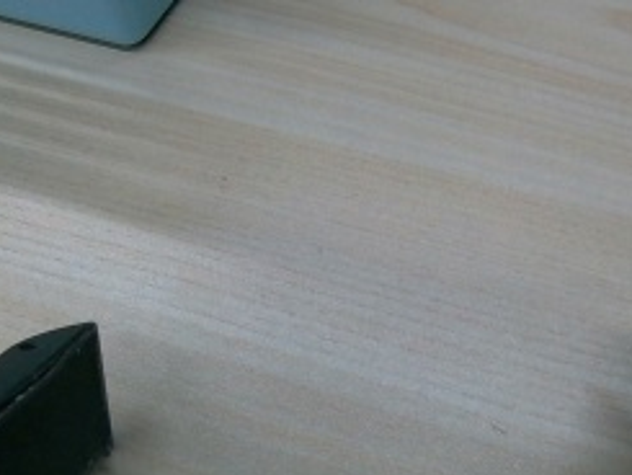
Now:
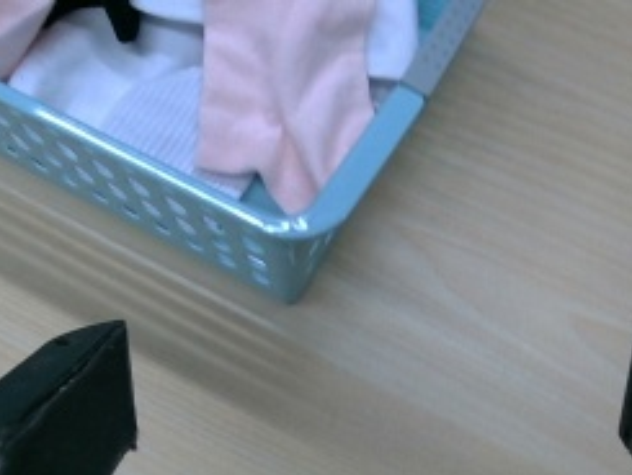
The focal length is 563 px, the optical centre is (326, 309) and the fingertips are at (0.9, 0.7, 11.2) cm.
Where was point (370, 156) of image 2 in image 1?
out of view
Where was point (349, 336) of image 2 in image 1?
[241, 79]
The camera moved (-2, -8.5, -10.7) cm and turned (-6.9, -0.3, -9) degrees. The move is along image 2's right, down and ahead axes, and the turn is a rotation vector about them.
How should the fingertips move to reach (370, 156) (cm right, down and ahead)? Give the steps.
Same point in image 1: out of view, so can't triangulate
Depth ≈ 16.4 cm
Right of the camera = (x − centre x) × depth ÷ focal length = (370 − 326) × 16.4 ÷ 563 = 1.3 cm
Down from the camera = (y − centre y) × depth ÷ focal length = (156 − 309) × 16.4 ÷ 563 = -4.5 cm
Offset = (right, down, depth) − fingertips = (1.3, -4.5, 16.4) − (0.9, 0.7, 11.2) = (0.4, -5.2, 5.2) cm
Between the fingers? no
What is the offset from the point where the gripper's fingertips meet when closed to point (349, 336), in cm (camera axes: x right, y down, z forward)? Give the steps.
Same point in image 1: (241, 79)
Lens distortion: small
With the camera's turn undone = (241, 79) rotated by (6.9, 0.3, 9) degrees = (284, -15)
Parallax in y = -15 − 336 = -351 px
Pixels from centre = -15 − 309 = -324 px
Depth = (focal length × move down − pixels from centre × move ahead) ÷ parallax = (563 × (-8.5) − (-324) × (-10.7)) ÷ (-351) = (-4785.5 − 3466.8) ÷ (-351) = -8252.3 ÷ (-351) = 23.5 cm
Right of the camera = (x − centre x) × depth ÷ focal length = (349 − 326) × 23.5 ÷ 563 = 1.0 cm
Down from the camera = (y − centre y) × depth ÷ focal length = (336 − 309) × 23.5 ÷ 563 = 1.1 cm
Offset = (right, down, depth) − fingertips = (1.0, 1.1, 23.5) − (0.9, 0.7, 11.2) = (0.1, 0.4, 12.3) cm
Between the fingers? no
